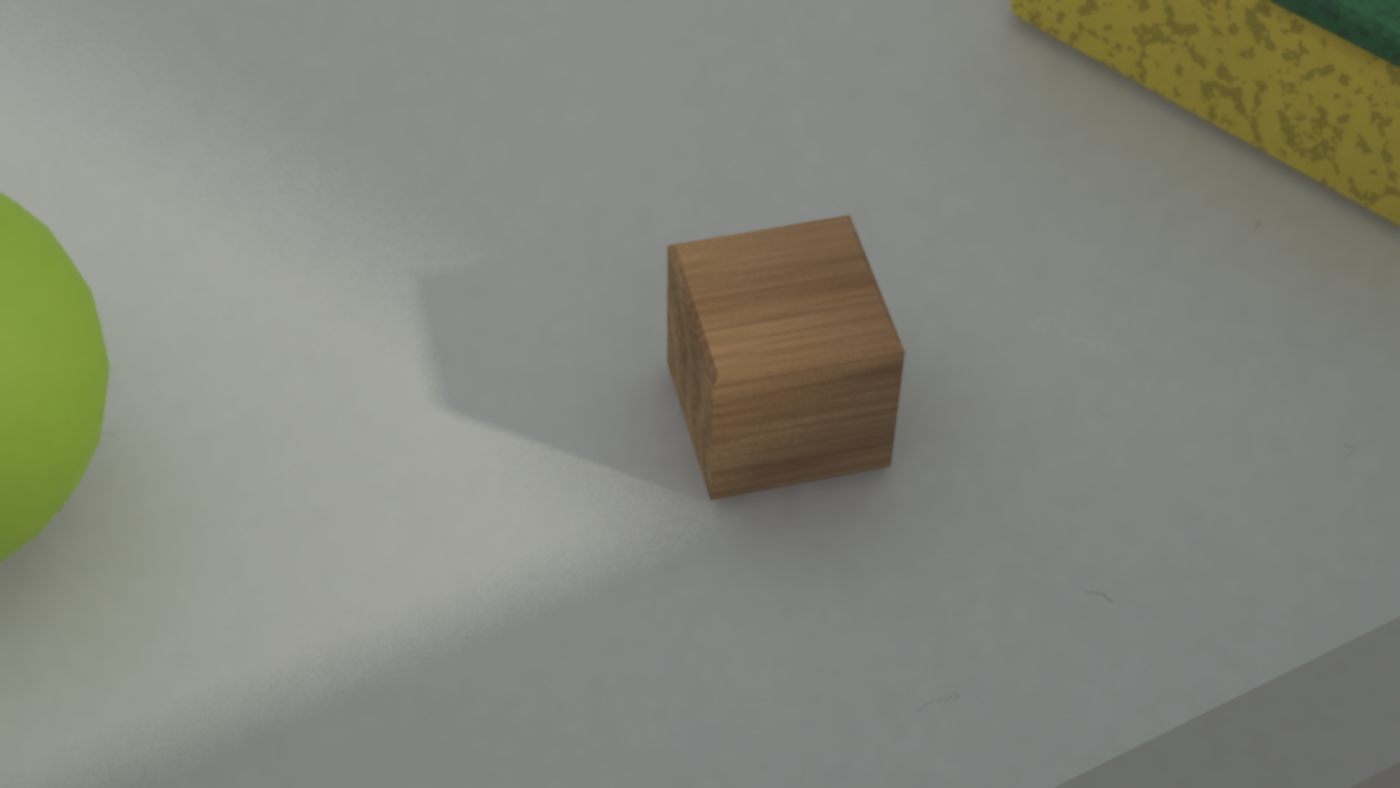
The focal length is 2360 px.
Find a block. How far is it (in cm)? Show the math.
Pixel: (782, 356)
Endpoints: (762, 229), (809, 481)
Size in the image = sqrt((809 - 762)**2 + (481 - 229)**2) = 256 px
Real size ~ 3.7 cm
Distance from the camera = focal length * real size / size in the image = 2360 * 3.7 / 256 = 34.1 cm
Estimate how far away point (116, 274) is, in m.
0.374
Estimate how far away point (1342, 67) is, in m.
0.371
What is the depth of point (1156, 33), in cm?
39.4
